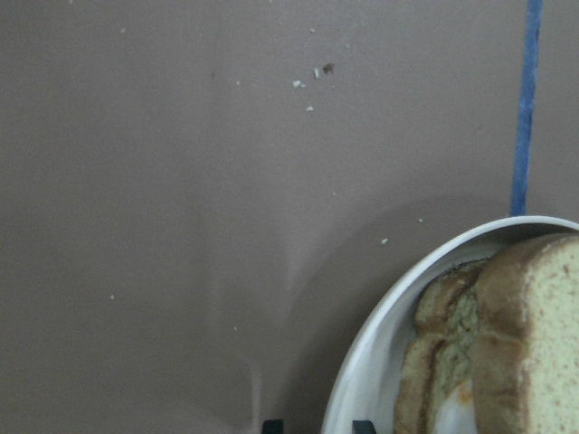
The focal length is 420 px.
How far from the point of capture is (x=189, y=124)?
0.523 ft

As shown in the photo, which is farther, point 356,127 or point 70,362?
point 356,127

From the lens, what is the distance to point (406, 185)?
19.1 centimetres

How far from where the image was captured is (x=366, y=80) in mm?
185

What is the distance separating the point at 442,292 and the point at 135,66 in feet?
0.477

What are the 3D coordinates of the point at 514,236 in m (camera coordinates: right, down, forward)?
(0.095, 0.007, 0.179)

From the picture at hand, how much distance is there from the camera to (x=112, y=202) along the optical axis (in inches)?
5.93

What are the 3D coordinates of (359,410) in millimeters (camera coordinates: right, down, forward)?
(28, 76, 169)

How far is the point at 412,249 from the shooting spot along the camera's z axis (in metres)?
0.191

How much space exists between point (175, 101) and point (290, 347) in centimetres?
10.7

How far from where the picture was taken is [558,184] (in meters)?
0.222

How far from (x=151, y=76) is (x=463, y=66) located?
0.472 feet

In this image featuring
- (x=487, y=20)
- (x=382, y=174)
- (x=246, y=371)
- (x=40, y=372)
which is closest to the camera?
(x=40, y=372)

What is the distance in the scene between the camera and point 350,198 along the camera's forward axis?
182 mm

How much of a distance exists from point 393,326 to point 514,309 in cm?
4.7

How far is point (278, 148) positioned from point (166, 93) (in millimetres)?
47

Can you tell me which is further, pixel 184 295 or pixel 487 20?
pixel 487 20

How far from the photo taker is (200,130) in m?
0.161

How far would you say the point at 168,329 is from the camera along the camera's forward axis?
0.157 meters

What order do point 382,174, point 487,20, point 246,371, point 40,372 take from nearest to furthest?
1. point 40,372
2. point 246,371
3. point 382,174
4. point 487,20

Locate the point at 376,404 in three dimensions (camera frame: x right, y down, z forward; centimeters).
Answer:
(3.5, 7.6, 17.2)

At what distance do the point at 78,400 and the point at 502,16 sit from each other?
253 mm

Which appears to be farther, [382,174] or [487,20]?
[487,20]
